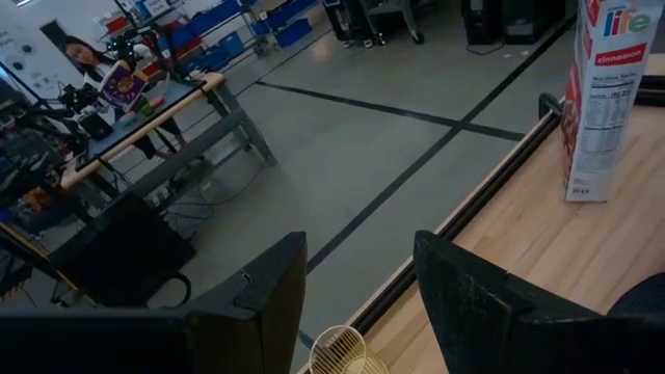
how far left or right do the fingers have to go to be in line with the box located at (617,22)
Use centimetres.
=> 29.8cm right
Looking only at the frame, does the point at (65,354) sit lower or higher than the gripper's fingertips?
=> lower
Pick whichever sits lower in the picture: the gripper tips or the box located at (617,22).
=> the gripper tips
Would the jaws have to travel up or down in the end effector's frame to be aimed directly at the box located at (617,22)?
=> up
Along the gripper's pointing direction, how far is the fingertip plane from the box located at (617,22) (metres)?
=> about 0.310m
